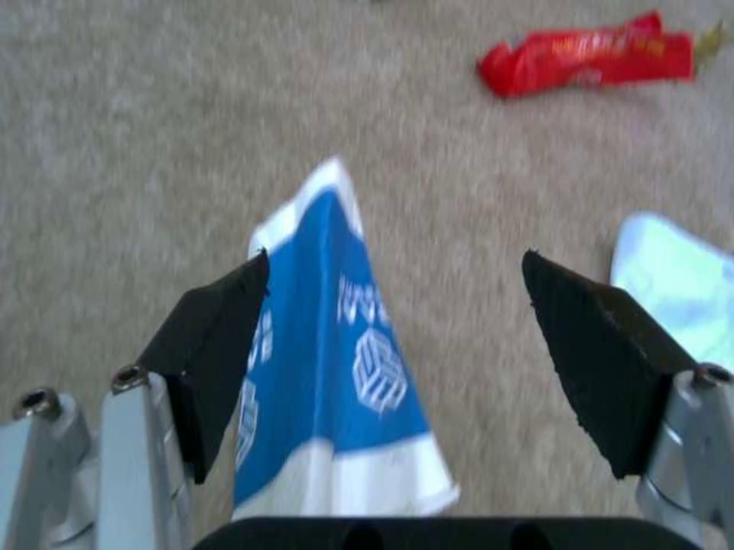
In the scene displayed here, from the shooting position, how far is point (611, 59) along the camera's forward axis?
1.220 feet

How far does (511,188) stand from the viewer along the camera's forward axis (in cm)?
30.6

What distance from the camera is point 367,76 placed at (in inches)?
12.41

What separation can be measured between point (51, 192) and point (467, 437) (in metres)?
0.247

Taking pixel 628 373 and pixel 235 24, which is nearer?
pixel 628 373

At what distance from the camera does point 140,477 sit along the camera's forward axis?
6.0 cm

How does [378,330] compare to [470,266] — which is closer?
[378,330]

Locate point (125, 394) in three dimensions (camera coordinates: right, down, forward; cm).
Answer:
(-4.8, 1.9, 7.2)

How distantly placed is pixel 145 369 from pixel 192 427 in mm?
14

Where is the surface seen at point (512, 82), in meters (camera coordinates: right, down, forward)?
(0.130, -0.126, 0.333)

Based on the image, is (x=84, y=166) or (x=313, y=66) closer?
(x=84, y=166)

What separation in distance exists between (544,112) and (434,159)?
0.509ft

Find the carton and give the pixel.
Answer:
(336, 359)

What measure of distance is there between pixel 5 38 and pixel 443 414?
316mm

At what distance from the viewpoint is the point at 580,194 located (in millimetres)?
330

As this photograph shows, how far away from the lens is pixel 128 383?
2.91 inches

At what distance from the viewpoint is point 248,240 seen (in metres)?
0.217

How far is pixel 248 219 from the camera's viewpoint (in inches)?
8.80
